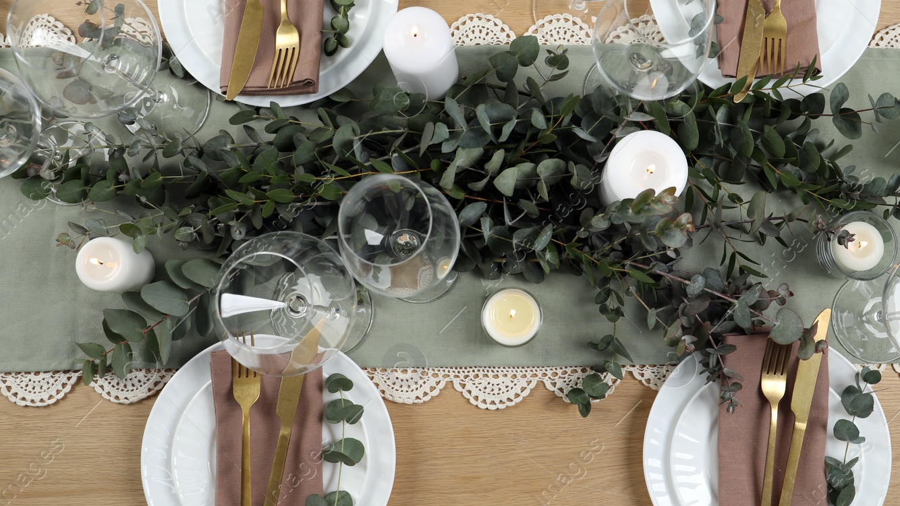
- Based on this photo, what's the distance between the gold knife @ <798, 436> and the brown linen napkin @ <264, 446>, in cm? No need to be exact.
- They're about 48 centimeters apart.
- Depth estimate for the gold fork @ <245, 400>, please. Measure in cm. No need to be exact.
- It's 68 centimeters away.
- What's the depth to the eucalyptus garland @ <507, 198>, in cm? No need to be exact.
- I'd say 66 centimeters.
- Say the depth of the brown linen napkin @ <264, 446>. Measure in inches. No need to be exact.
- 27 inches, roughly.
